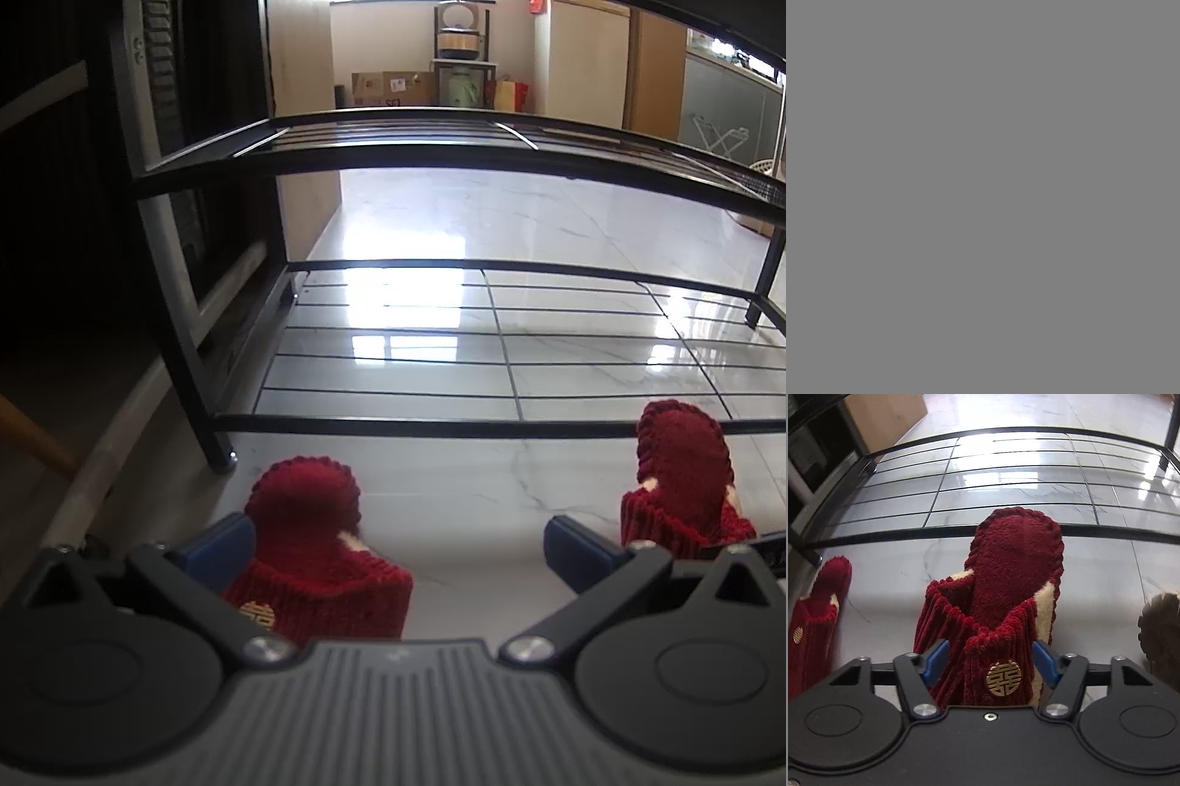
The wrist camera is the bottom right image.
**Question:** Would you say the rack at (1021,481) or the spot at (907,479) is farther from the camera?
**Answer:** The spot at (907,479)

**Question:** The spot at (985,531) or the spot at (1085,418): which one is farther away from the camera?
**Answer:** The spot at (1085,418)

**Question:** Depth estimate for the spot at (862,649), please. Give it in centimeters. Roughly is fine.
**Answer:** About 26 cm

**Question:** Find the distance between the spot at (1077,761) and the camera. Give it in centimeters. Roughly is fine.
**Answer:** About 4 cm

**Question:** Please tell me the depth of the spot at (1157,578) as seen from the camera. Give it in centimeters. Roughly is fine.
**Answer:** About 24 cm

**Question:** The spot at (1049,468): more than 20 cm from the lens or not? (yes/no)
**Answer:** Yes

